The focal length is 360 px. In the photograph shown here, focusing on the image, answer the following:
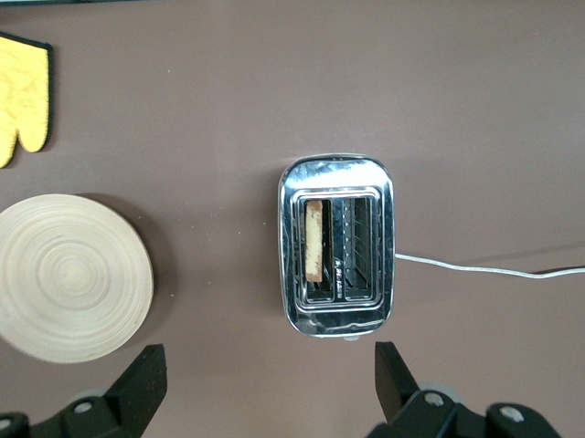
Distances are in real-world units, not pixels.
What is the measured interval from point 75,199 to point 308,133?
1.374 ft

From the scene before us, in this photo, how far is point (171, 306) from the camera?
26.23 inches

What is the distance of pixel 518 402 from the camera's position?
71.0 cm

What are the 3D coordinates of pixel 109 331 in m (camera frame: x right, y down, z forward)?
(-0.342, 0.206, 0.647)

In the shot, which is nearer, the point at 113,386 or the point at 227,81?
the point at 113,386

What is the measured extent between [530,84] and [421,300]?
439 millimetres

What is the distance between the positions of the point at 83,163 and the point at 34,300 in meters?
0.269

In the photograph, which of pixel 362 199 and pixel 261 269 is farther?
pixel 261 269

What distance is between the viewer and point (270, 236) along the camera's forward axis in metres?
0.650

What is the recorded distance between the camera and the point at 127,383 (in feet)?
0.383

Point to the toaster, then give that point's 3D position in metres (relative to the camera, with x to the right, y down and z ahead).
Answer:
(335, 245), at (0.055, 0.034, 0.477)

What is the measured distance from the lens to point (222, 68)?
0.609m

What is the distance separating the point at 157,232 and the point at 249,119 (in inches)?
10.39

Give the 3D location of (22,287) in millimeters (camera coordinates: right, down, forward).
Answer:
(-495, 123, 636)

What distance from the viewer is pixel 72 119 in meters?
0.614

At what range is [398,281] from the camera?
0.668 metres

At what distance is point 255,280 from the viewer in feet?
2.168

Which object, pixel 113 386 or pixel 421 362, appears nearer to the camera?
pixel 113 386
